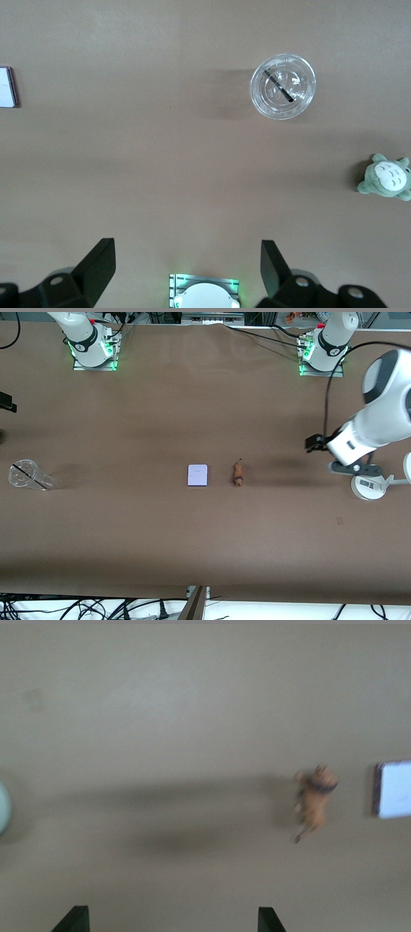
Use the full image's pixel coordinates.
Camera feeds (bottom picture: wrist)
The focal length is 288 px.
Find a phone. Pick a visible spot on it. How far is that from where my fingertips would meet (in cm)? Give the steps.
Where the fingertips would meet: pixel (174, 913), depth ≈ 16.4 cm
Phone: pixel (401, 788), depth ≈ 45.6 cm
Ahead = object depth - fingertip depth = 45.6 - 16.4 = 29.2 cm
Right of the fingertips ≈ 34.5 cm
Down from the fingertips ≈ -8.8 cm
Straight-line distance = sqrt(ahead^2 + right^2 + down^2) = sqrt(29.2^2 + 34.5^2 + (-8.8)^2) = 46.0 cm
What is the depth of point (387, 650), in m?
0.412
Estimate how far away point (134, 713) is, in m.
0.398
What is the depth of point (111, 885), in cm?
45.3
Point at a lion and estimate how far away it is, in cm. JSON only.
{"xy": [315, 800], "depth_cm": 40.7}
